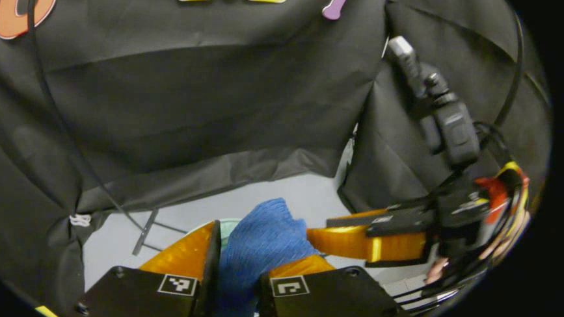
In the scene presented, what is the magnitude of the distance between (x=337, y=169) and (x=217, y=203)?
73.1cm

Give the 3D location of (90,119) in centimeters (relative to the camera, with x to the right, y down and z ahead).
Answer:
(-60.7, -12.3, 44.8)

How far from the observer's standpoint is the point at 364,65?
30.87 inches

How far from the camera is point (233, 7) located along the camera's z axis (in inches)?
16.65

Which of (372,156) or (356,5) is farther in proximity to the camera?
(372,156)

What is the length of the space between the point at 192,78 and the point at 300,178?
897 mm

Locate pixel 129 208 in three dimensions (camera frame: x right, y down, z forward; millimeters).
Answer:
(-789, 337, 866)

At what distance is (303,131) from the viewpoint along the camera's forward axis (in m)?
0.97

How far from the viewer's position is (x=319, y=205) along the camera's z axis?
46.41 inches

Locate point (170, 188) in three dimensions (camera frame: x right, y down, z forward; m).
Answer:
(-0.563, 0.194, 0.957)

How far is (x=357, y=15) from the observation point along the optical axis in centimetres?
58.0

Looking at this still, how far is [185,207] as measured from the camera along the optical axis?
993 millimetres

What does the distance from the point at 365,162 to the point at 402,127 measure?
0.31m

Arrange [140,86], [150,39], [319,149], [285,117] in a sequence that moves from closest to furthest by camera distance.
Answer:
[150,39], [140,86], [285,117], [319,149]

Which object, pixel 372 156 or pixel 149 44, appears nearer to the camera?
pixel 149 44

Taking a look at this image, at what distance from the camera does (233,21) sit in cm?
45.7

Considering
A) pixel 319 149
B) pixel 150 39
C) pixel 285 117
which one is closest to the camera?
pixel 150 39

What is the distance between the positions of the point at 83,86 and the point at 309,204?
1.20 m

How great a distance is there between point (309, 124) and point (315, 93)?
0.18m

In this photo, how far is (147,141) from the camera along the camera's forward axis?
646mm

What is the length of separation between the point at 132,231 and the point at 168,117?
2.450 feet

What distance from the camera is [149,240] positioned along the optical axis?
828mm

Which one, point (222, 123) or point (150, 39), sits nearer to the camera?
point (150, 39)
